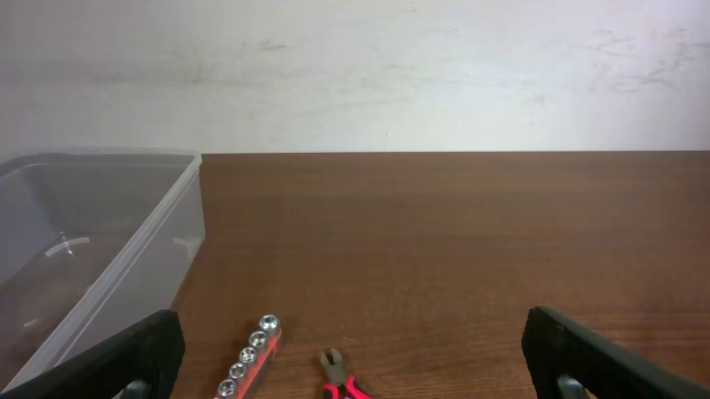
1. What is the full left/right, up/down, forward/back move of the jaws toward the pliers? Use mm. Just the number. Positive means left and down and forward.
+8, +154, +99
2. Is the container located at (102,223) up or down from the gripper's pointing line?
down
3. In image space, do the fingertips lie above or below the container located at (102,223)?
Below.
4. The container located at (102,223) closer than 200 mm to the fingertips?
Nope.
